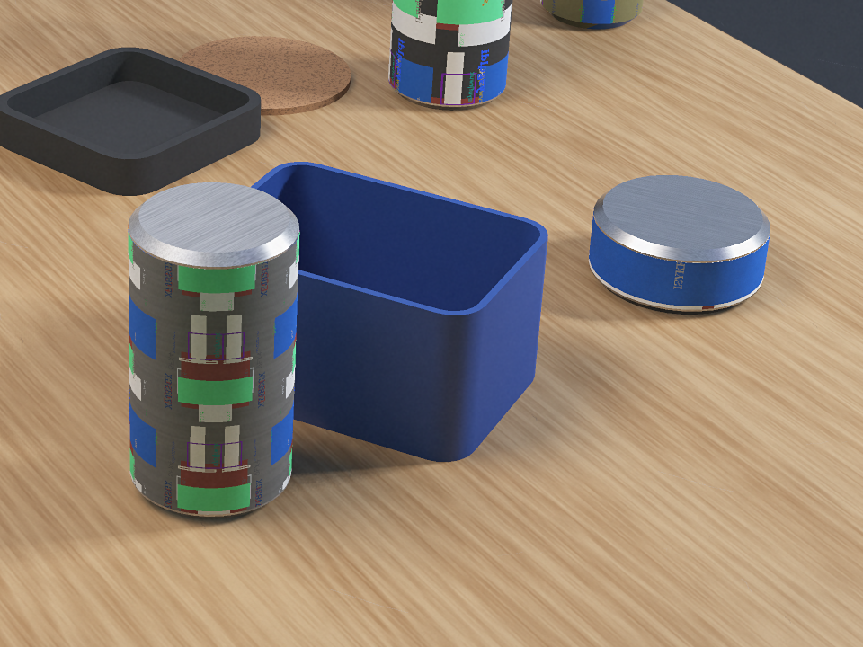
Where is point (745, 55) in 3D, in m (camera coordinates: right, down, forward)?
(0.185, -0.158, 1.371)

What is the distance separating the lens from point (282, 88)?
4.209 ft

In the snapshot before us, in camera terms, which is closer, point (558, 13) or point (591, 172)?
point (591, 172)

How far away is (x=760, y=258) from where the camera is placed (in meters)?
1.103

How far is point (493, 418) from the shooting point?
999 mm

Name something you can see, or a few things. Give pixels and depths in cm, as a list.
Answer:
- can (212, 348): 88.8 cm
- coaster (276, 71): 130.2 cm

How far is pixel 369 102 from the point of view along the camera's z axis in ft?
4.209

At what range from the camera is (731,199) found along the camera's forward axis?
112.8cm

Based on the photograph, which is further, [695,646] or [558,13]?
[558,13]

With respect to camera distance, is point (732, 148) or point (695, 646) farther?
point (732, 148)

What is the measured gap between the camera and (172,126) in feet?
4.055

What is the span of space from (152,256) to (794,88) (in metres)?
0.565

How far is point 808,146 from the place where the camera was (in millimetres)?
1267

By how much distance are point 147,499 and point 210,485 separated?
0.031 meters

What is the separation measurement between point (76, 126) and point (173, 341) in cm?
36.8

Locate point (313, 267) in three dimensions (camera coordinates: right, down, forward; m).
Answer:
(-0.055, -0.026, 1.077)

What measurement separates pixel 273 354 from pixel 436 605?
116 mm

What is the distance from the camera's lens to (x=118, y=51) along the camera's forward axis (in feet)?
4.175
